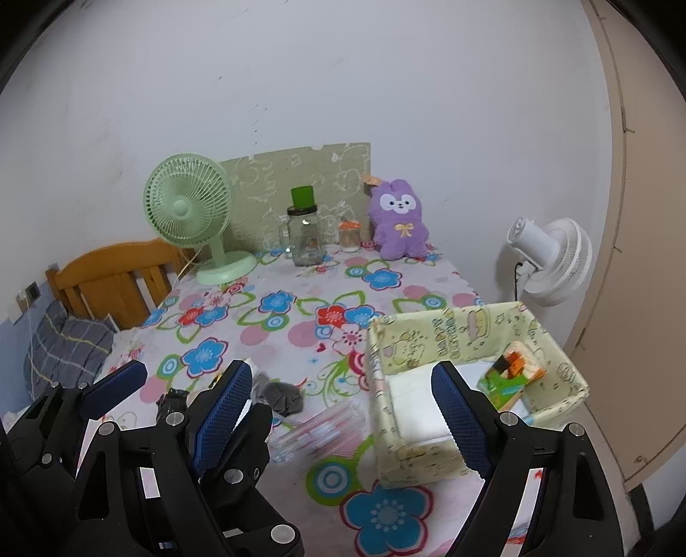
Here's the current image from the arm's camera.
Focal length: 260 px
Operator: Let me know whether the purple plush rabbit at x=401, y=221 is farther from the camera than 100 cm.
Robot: No.
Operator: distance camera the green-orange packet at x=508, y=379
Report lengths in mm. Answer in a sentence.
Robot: In camera coordinates, the green-orange packet at x=508, y=379 has a depth of 228 mm.
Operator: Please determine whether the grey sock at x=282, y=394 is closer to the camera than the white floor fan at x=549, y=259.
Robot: Yes.
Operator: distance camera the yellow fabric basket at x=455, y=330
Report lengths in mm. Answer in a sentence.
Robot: The estimated depth of the yellow fabric basket at x=455, y=330 from the camera is 282 mm.
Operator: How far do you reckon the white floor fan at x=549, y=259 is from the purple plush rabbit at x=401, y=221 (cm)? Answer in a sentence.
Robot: The distance separating the white floor fan at x=549, y=259 and the purple plush rabbit at x=401, y=221 is roughly 46.5 cm.
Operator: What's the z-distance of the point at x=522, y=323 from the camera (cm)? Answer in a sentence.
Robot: The z-distance from the camera to the point at x=522, y=323 is 26.0 cm.
